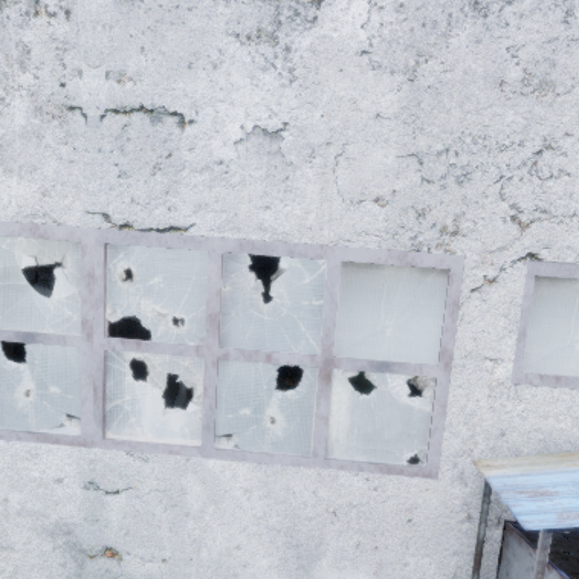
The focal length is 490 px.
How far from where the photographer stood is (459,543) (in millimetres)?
5191

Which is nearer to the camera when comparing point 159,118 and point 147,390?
point 159,118

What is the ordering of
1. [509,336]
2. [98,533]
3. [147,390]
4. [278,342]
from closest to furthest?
1. [509,336]
2. [98,533]
3. [147,390]
4. [278,342]

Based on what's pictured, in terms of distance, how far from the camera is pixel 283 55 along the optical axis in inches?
210

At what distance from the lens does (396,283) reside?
912 inches

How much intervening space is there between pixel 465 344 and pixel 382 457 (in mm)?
8937

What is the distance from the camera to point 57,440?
5640 mm

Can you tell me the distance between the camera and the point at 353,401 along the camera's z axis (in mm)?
12175

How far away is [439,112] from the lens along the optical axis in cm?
520

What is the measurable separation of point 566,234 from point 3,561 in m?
7.47

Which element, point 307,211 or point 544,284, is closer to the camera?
point 307,211

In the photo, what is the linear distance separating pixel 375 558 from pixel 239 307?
18988 millimetres

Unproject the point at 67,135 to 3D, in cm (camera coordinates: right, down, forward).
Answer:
(-232, -157, 555)

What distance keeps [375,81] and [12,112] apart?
3.79 metres

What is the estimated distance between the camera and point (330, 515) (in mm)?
5322

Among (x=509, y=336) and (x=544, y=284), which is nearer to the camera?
(x=509, y=336)

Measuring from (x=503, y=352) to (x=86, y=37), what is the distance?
5.44 m

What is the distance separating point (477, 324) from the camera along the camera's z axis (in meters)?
5.17

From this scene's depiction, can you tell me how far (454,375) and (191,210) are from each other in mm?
3347

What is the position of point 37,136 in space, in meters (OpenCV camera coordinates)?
(-2.65, -1.55, 5.58)

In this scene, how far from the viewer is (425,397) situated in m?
15.8

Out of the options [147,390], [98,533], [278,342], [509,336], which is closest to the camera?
[509,336]

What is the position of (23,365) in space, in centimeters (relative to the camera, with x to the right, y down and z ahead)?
(-1011, 304, 1886)
